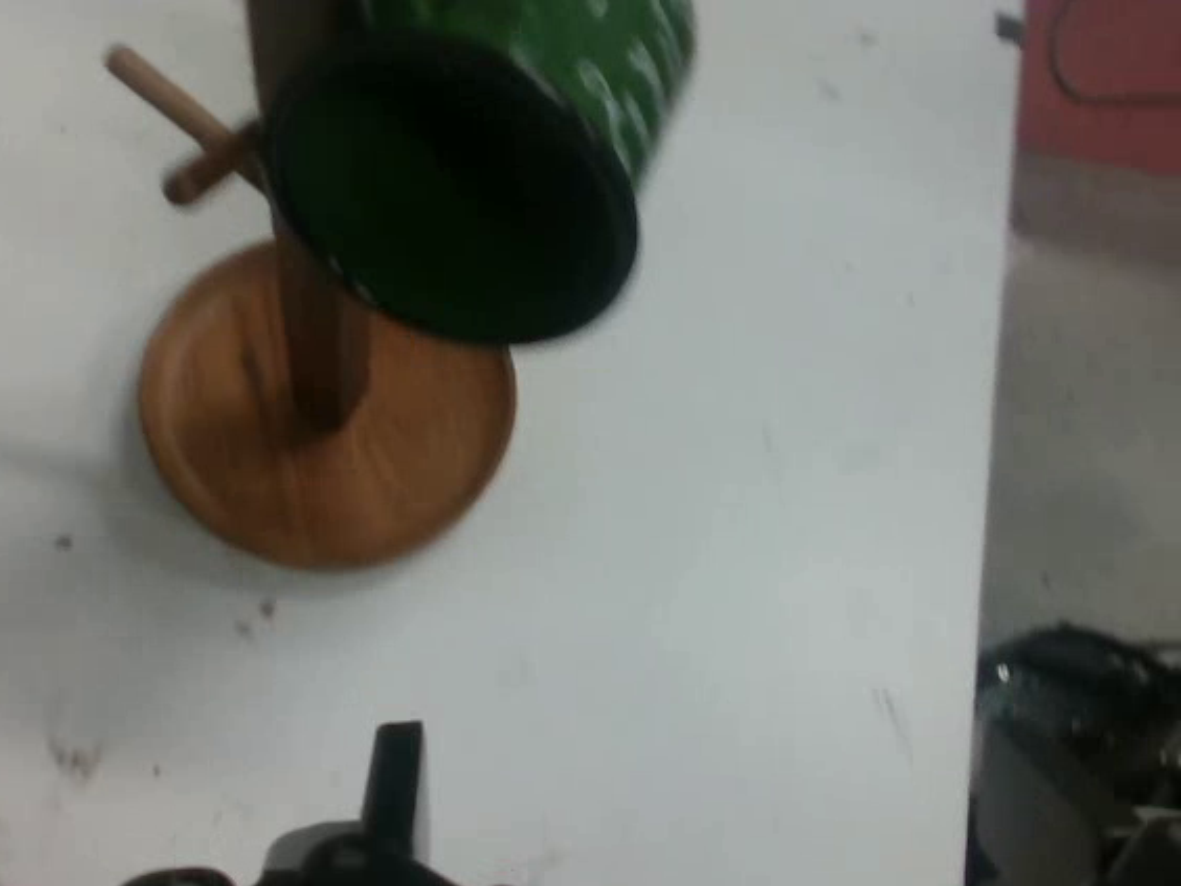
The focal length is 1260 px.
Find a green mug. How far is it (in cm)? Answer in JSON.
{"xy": [457, 158], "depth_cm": 32.7}
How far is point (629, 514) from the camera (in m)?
0.521
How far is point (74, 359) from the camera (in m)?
0.521
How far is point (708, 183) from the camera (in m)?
0.587
